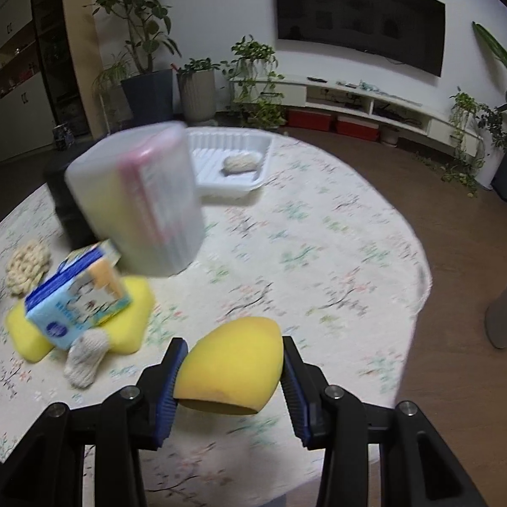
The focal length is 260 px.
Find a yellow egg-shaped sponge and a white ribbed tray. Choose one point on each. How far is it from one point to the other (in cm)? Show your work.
Yellow egg-shaped sponge: at (230, 372), depth ≈ 8.7 cm
White ribbed tray: at (212, 144), depth ≈ 43.0 cm
Difference across the image ≈ 28.2 cm
Depth difference = 43.0 − 8.7 = 34.3 cm
Total distance = √(difference across the image² + depth difference²) = √(28.2² + 34.3²) = 44.4 cm
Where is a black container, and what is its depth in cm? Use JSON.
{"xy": [149, 94], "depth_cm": 151.7}
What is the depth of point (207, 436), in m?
0.154
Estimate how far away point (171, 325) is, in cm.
21.4
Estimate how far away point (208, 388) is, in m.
0.084
